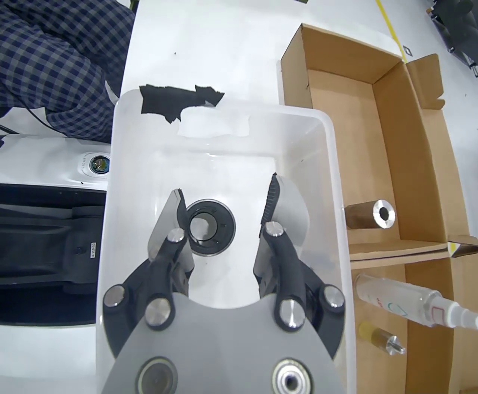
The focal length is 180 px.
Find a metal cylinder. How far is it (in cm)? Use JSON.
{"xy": [377, 213], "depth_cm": 22.1}
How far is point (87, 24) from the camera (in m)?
0.344
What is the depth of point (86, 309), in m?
0.415
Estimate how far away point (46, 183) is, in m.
0.395
